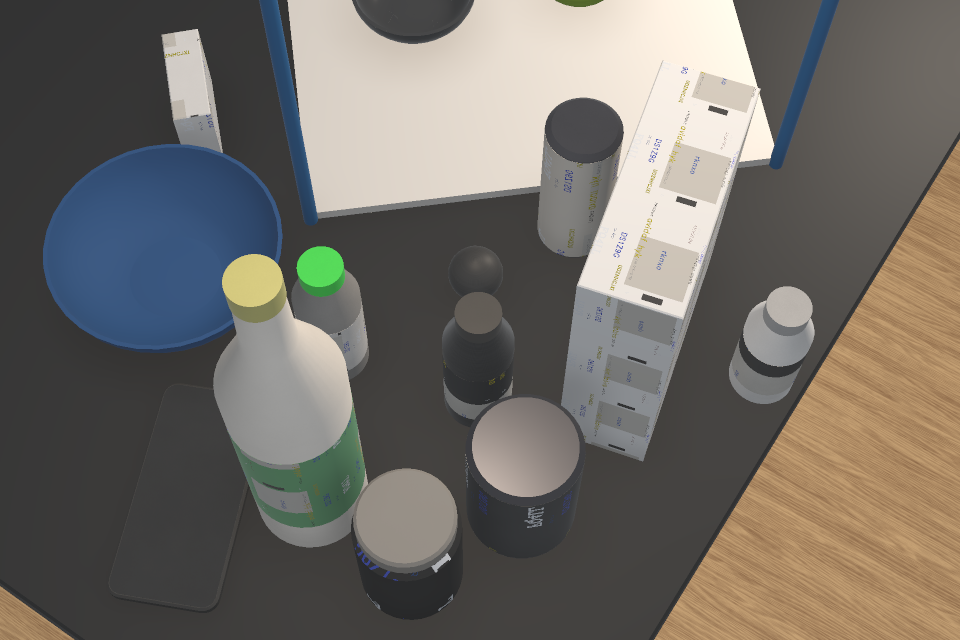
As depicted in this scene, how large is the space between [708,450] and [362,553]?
0.883 feet

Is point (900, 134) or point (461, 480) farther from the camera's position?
point (900, 134)

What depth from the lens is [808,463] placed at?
1.91 metres

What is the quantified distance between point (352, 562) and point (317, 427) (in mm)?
188

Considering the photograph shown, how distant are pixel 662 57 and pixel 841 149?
0.16 m

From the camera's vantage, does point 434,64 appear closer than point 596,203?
No

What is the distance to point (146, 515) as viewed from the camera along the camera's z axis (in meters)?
0.96

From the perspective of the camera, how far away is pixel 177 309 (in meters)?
1.03

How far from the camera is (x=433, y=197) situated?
3.519 ft

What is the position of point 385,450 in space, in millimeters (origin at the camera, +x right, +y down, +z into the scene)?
(-66, 91, 987)

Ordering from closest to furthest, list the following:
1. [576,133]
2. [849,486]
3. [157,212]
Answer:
[576,133] → [157,212] → [849,486]

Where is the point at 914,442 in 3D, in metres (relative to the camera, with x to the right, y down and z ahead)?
(0.589, 0.166, 1.927)

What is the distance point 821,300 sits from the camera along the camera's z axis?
41.05 inches

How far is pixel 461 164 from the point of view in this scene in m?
1.09

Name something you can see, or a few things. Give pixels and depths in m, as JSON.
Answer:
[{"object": "bottle", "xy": [476, 357], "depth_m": 0.907}]

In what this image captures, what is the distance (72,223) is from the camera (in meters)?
1.03

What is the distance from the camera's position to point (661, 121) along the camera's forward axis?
2.805ft

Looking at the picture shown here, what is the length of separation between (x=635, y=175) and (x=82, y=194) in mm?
426
